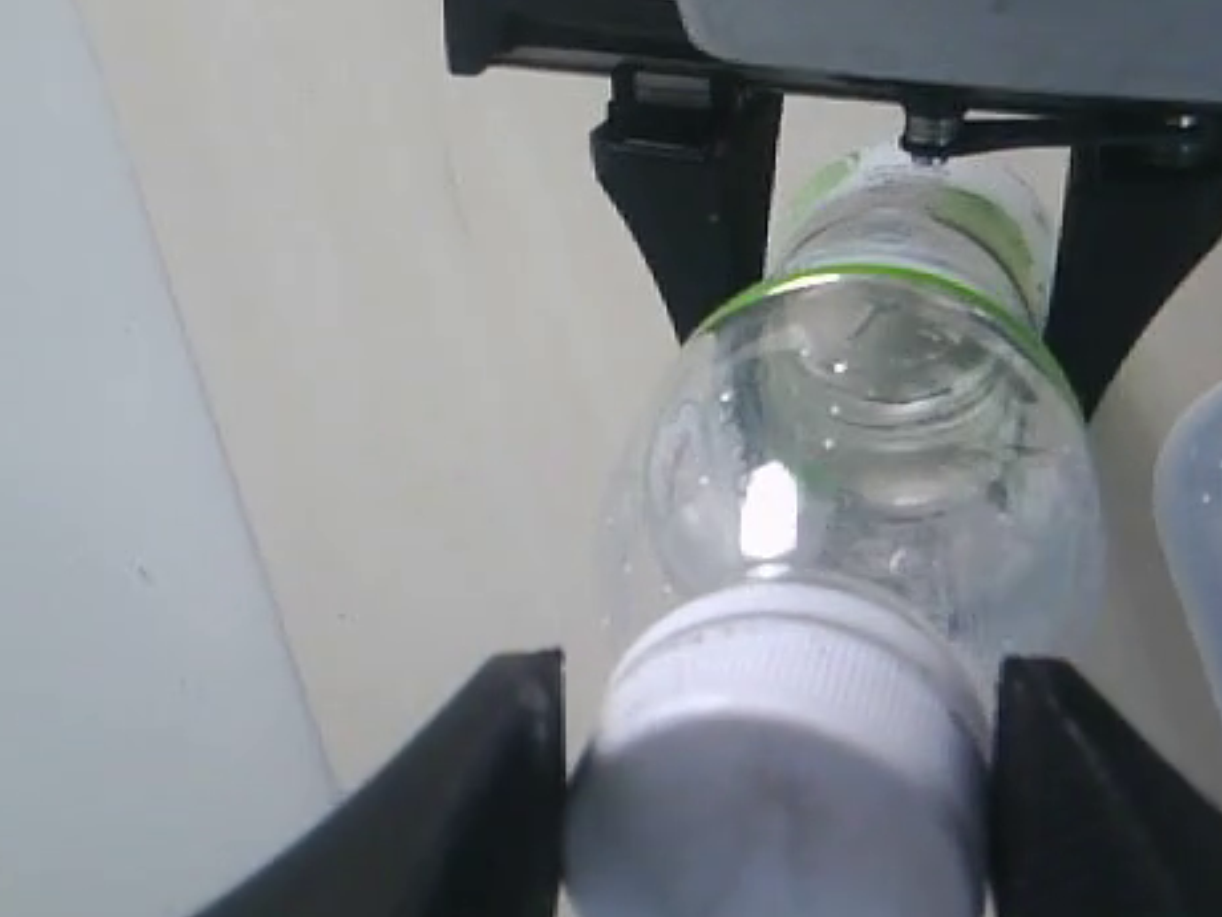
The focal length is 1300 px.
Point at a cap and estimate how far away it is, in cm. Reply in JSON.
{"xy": [832, 851], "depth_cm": 8.3}
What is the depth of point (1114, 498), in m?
0.317
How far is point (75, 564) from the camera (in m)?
0.505
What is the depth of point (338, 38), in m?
0.447
